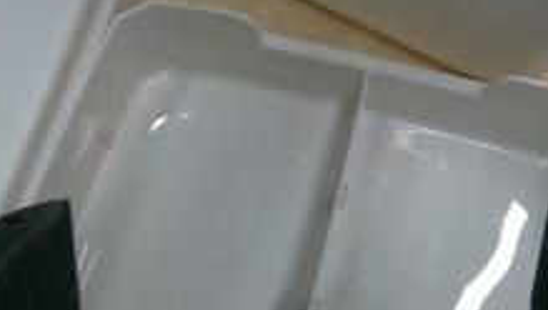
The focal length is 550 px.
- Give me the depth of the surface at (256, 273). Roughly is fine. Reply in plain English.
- The camera is 0.18 m from the surface at (256, 273).
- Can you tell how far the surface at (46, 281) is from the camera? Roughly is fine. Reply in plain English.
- 0.08 m from the camera.
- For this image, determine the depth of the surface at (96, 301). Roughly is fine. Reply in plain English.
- Estimated at 0.17 m.
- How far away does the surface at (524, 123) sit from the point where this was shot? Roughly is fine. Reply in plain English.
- 0.19 m or so.
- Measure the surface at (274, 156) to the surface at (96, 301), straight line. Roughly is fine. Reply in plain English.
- I get 0.08 m.
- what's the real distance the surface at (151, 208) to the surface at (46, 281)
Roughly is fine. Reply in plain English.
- Just about 0.10 m.
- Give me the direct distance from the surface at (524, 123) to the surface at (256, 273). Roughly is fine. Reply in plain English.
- Just about 0.10 m.
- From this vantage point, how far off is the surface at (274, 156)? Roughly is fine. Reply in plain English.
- Maybe 0.19 m.
